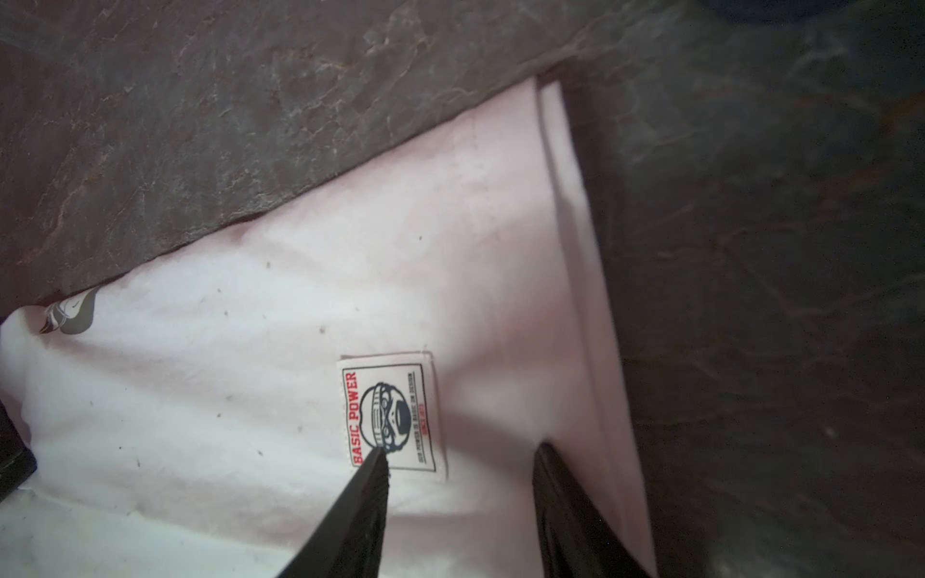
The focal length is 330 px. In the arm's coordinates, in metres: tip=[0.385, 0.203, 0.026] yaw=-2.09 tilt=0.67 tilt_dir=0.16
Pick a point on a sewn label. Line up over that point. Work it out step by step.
Sewn label: pixel (390, 388)
Going straight down, the gripper lands at: (468, 451)
Offset right in the picture ≈ -0.028 m
Offset up in the picture ≈ 0.016 m
Picture right, in the arm's axes = (cos(yaw), sin(yaw)) = (cos(-2.09), sin(-2.09)) = (-0.496, -0.868)
Picture up, in the arm's axes = (-sin(yaw), cos(yaw)) = (0.868, -0.496)
Move = offset right × picture right + offset up × picture up = -0.028 × (-0.496, -0.868) + 0.016 × (0.868, -0.496) = (0.028, 0.016) m
Goal = tip + move = (0.385, 0.203) + (0.028, 0.016) = (0.413, 0.219) m
Distance to move = √(0.028² + 0.016²) = 0.032 m
Lined up already (within 0.02 m)? 0.032 ≥ 0.02, so no
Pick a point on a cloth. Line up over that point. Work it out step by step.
Cloth: pixel (175, 398)
Going straight down, the gripper lands at: (468, 451)
Offset right in the picture ≈ -0.155 m
Offset up in the picture ≈ -0.001 m
Picture right, in the arm's axes = (cos(yaw), sin(yaw)) = (cos(-2.09), sin(-2.09)) = (-0.496, -0.868)
Picture up, in the arm's axes = (-sin(yaw), cos(yaw)) = (0.868, -0.496)
Move = offset right × picture right + offset up × picture up = -0.155 × (-0.496, -0.868) + (-0.001) × (0.868, -0.496) = (0.076, 0.135) m
Goal = tip + move = (0.385, 0.203) + (0.076, 0.135) = (0.461, 0.338) m
Distance to move = √(0.076² + 0.135²) = 0.155 m
Lined up already (within 0.02 m)? 0.155 ≥ 0.02, so no
